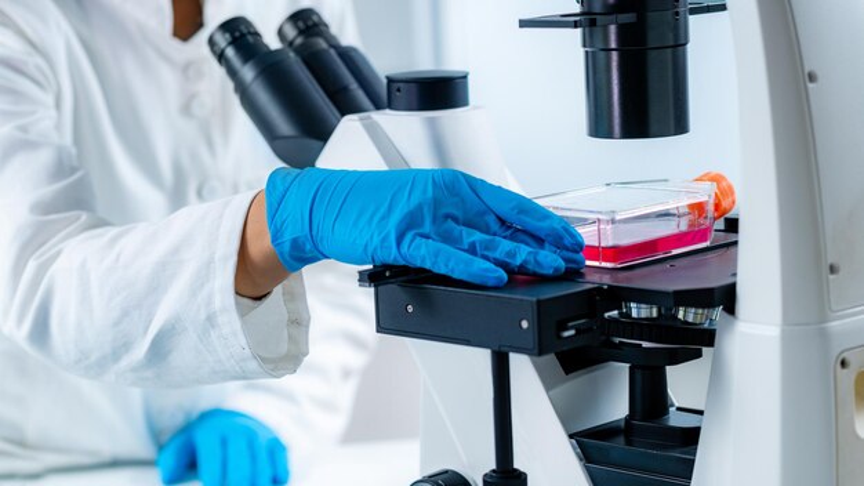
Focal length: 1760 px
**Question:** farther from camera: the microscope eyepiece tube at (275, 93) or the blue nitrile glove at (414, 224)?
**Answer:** the microscope eyepiece tube

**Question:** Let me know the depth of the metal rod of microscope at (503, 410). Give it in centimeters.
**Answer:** around 98.5cm

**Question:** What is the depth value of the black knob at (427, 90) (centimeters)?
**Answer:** around 115.3cm

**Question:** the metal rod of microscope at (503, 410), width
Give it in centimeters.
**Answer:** around 1.0cm

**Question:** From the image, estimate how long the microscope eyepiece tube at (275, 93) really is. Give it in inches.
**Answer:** around 4.8in

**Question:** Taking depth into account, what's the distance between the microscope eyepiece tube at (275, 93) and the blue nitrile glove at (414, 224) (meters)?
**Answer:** around 0.315m

